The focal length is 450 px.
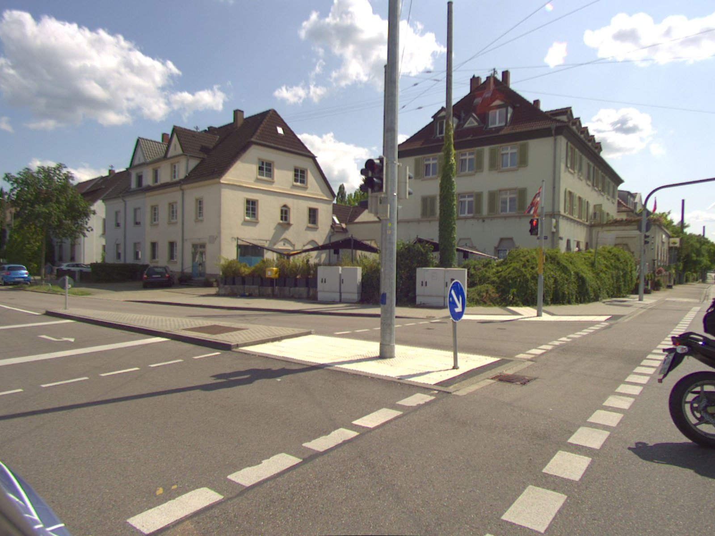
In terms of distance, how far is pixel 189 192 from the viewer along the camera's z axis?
33382 millimetres

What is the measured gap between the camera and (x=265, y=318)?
1369 centimetres

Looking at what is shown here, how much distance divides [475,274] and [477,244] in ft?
43.7

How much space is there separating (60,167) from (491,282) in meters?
27.8

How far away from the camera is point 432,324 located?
1232 centimetres

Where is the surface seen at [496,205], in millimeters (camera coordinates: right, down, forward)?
(9621, -4205, 30466)

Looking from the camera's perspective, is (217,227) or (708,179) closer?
(708,179)

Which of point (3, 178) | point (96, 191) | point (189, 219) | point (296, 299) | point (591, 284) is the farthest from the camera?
point (96, 191)

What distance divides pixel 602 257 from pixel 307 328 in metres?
18.0

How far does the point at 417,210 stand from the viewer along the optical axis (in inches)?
1361

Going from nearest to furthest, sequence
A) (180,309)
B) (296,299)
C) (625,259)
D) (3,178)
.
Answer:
(180,309)
(296,299)
(625,259)
(3,178)

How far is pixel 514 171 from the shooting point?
97.6 ft

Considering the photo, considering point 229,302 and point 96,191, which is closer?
point 229,302

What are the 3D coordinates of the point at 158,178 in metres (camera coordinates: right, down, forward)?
(-16.43, -7.18, 37.54)

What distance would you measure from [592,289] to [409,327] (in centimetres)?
1106

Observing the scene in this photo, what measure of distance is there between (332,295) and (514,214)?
1618cm

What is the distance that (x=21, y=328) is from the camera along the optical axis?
11.3 m

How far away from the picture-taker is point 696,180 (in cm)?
1937

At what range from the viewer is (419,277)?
1762cm

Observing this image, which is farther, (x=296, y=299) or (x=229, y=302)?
(x=296, y=299)

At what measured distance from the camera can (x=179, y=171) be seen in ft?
114

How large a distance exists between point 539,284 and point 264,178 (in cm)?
2227

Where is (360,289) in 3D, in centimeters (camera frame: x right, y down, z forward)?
(16, 91, 1912)
